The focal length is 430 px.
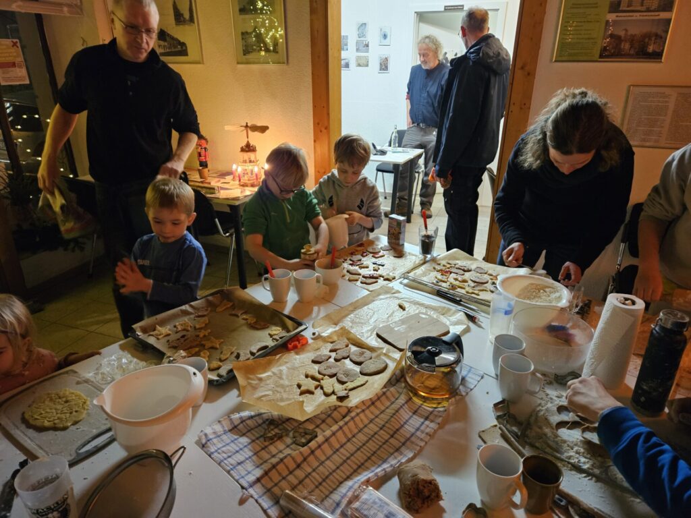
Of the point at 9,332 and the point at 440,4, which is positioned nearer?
the point at 9,332

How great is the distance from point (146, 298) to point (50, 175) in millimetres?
1188

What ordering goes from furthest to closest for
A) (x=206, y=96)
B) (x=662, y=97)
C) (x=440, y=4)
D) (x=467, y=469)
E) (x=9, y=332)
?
(x=440, y=4) → (x=206, y=96) → (x=662, y=97) → (x=9, y=332) → (x=467, y=469)

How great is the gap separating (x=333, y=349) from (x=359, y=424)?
0.29 meters

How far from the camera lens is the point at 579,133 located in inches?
57.3

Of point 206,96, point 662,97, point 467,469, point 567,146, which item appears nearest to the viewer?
point 467,469

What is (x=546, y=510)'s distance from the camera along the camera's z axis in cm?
76

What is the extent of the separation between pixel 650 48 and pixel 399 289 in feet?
6.34

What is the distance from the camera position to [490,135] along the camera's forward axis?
3.08 meters

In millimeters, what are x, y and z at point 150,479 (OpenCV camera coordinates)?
(-366, 415, 802)

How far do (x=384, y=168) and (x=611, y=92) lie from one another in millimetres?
2655

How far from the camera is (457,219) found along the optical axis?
132 inches

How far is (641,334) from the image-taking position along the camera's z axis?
1267 millimetres

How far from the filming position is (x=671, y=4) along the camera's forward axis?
6.92 feet

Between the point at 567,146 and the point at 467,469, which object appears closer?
the point at 467,469

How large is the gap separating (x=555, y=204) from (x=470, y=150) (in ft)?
4.65

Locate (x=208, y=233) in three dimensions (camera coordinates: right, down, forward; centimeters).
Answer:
(-94, -18, 293)

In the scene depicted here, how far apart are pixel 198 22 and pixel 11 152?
1.68 metres

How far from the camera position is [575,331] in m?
1.18

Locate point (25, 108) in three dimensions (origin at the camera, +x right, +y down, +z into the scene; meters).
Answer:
(-2.38, -1.12, 3.17)

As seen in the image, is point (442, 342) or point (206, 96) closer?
point (442, 342)

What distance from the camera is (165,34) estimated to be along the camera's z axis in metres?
3.52

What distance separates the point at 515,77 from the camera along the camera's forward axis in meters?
2.52
